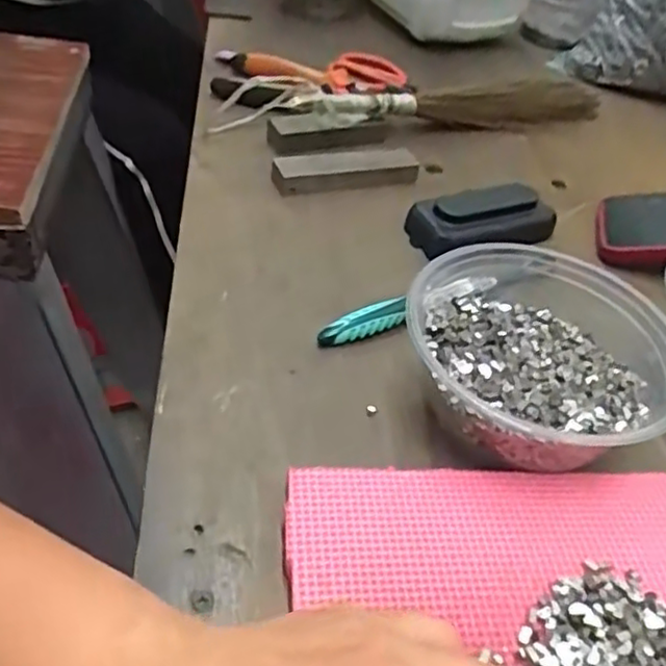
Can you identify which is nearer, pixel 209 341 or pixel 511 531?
pixel 511 531

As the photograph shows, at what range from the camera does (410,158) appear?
1.732ft

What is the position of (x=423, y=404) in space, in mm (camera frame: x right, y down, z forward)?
(47, 37, 366)

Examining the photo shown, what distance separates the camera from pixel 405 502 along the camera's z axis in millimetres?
305

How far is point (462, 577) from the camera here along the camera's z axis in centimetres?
28.3

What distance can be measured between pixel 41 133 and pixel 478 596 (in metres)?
0.494

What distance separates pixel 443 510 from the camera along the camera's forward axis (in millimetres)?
305

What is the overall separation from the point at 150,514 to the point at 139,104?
2.319ft

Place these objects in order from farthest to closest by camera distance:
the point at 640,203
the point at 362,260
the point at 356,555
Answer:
the point at 640,203, the point at 362,260, the point at 356,555

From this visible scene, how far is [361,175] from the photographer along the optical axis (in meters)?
0.509

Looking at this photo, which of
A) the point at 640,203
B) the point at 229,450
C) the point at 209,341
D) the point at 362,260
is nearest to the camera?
the point at 229,450

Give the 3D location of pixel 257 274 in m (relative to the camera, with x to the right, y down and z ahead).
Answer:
(-0.046, -0.036, 0.427)

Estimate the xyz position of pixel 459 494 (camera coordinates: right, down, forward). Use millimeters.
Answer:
(56, 72, 311)

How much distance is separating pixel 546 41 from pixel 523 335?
1.800 feet

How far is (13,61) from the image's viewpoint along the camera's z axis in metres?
0.659

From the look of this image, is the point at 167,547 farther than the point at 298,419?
No

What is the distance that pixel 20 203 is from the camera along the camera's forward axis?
0.493 metres

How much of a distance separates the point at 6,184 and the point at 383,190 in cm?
27.7

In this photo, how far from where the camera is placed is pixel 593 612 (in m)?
0.270

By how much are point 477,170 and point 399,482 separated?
334mm

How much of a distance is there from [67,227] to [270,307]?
462 mm

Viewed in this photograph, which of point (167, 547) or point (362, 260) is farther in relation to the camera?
point (362, 260)

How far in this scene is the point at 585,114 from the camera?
0.653 metres
